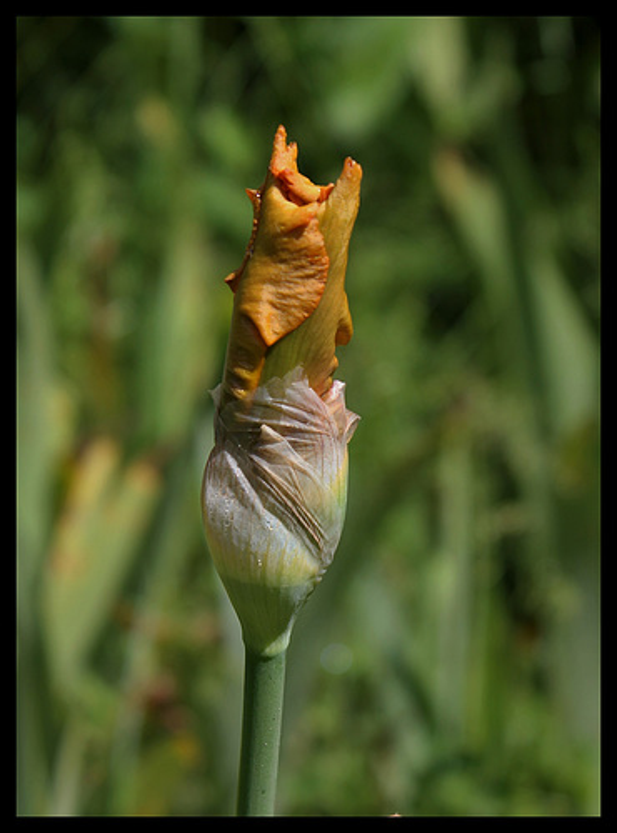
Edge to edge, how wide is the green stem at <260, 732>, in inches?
0.3 in.
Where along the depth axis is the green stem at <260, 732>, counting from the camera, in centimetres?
26.7 cm.
